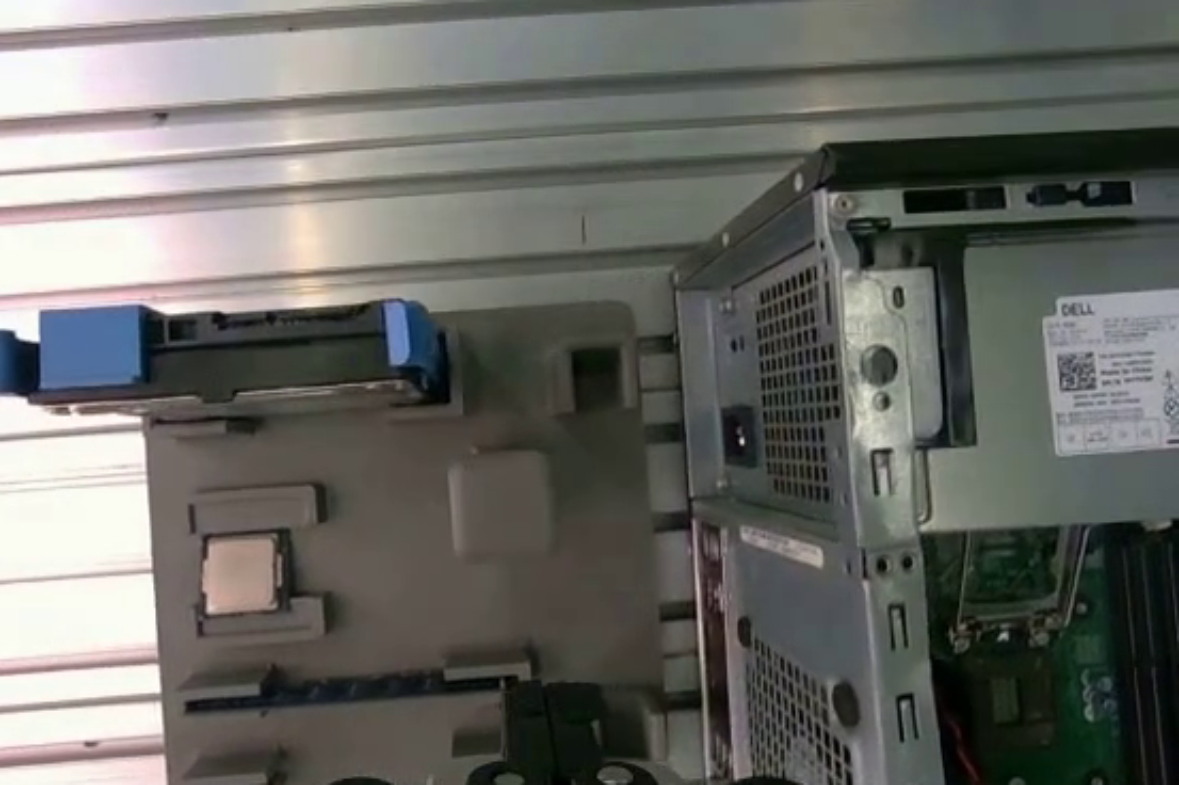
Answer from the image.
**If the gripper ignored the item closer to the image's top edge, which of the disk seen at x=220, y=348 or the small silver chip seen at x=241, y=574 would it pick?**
the small silver chip

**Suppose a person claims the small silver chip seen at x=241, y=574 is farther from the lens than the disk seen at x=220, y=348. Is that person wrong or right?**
right

